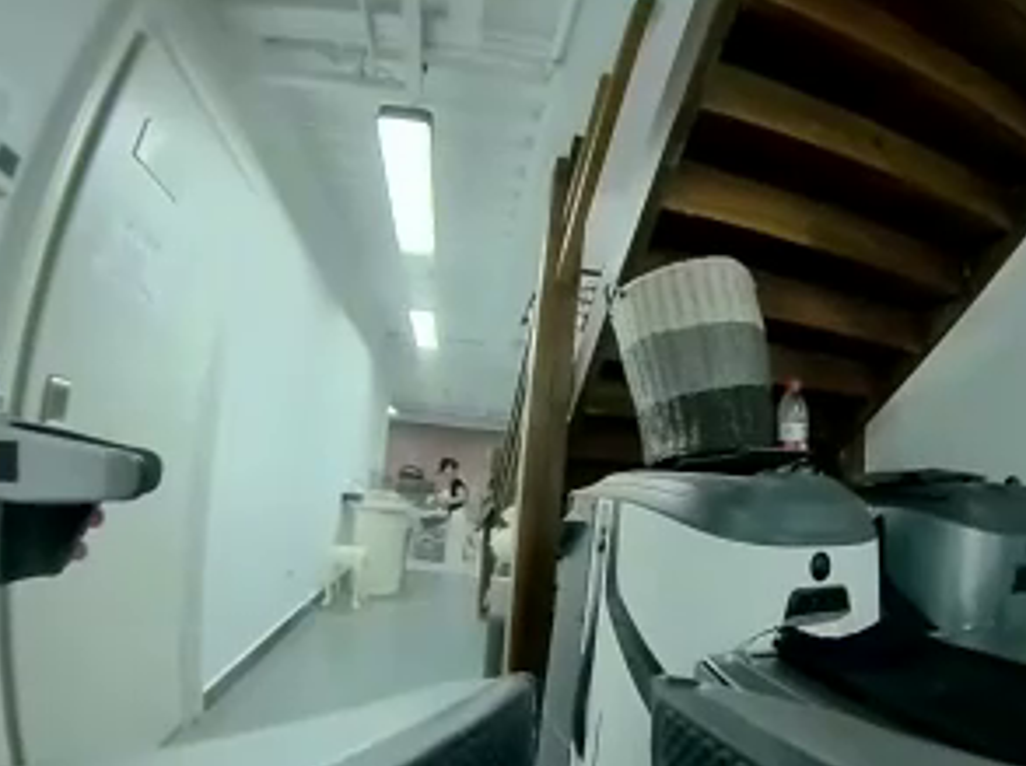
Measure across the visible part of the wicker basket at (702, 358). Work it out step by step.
True size ≈ 33.6 cm
Edge pixels: (626, 378), (769, 346)
Apparent size = √((769 − 626)² + (378 − 346)²) = 147 px
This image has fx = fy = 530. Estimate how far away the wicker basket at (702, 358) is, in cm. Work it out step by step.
Distance from the camera = focal length × true size ÷ apparent size = 530 × 33.6 ÷ 147 = 121.1 cm
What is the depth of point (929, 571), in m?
1.184
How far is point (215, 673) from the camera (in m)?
1.741
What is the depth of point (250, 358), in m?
2.025
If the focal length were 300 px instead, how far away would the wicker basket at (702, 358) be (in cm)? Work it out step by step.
Distance from the camera = focal length × true size ÷ apparent size = 300 × 33.6 ÷ 147 = 68.6 cm
